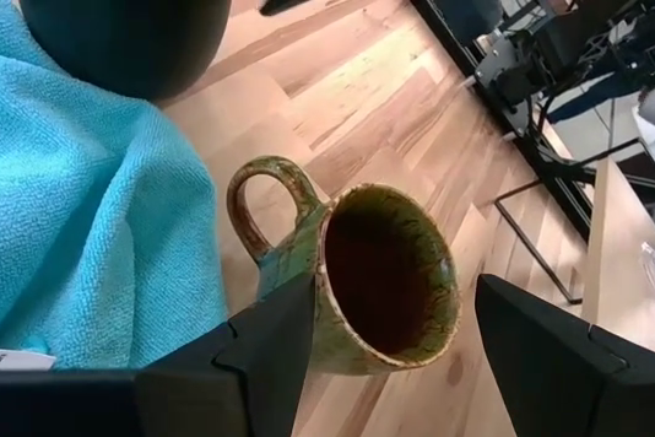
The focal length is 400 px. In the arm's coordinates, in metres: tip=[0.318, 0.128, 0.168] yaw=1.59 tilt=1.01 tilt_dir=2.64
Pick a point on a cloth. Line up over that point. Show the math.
Cloth: at (98, 281)
Where the gripper would land: (195, 368)
Gap right in the picture ≈ -0.064 m
Gap up in the picture ≈ 0.029 m
Picture right, in the arm's axes = (cos(yaw), sin(yaw)) = (cos(1.59), sin(1.59)) = (-0.019, 1.000)
Picture up, in the arm's axes = (-sin(yaw), cos(yaw)) = (-1.000, -0.019)
Move = gap right · picture right + gap up · picture up = -0.064 · (-0.019, 1.000) + 0.029 · (-1.000, -0.019) = (-0.028, -0.065) m
Target = tip + move = (0.318, 0.128) + (-0.028, -0.065) = (0.290, 0.063) m
Length of the move = √((-0.028)² + (-0.065)²) = 0.071 m
Lined up to begin with (within 0.02 m)? 0.071 ≥ 0.02, so no
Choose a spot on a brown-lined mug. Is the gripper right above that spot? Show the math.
Brown-lined mug: at (366, 239)
Where the gripper would land: (195, 368)
Gap right in the picture ≈ 0.075 m
Gap up in the picture ≈ 0.081 m
Picture right, in the arm's axes = (cos(yaw), sin(yaw)) = (cos(1.59), sin(1.59)) = (-0.019, 1.000)
Picture up, in the arm's axes = (-sin(yaw), cos(yaw)) = (-1.000, -0.019)
Move = gap right · picture right + gap up · picture up = 0.075 · (-0.019, 1.000) + 0.081 · (-1.000, -0.019) = (-0.082, 0.073) m
Target = tip + move = (0.318, 0.128) + (-0.082, 0.073) = (0.236, 0.201) m
Length of the move = √((-0.082)² + 0.073²) = 0.110 m
Lined up (within 0.02 m)? 0.110 ≥ 0.02, so no
